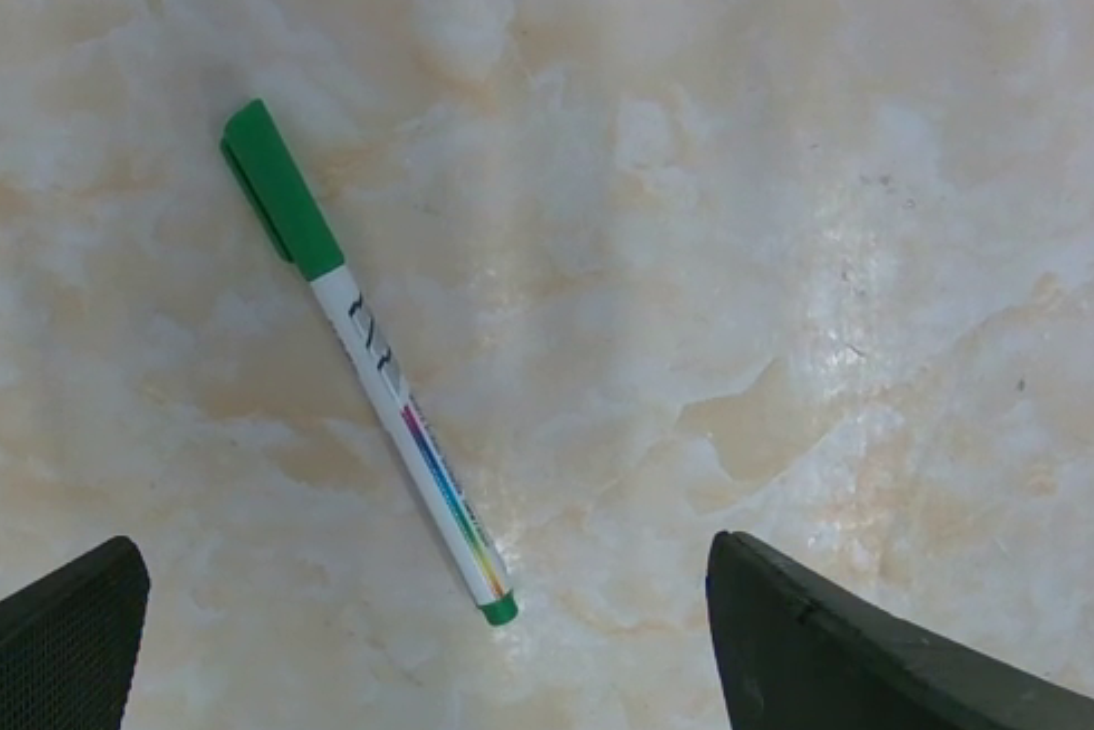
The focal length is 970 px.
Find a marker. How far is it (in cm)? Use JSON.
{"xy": [262, 166], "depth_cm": 22.5}
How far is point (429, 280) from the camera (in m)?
0.239
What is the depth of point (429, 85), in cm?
22.8
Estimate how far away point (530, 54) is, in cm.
22.7
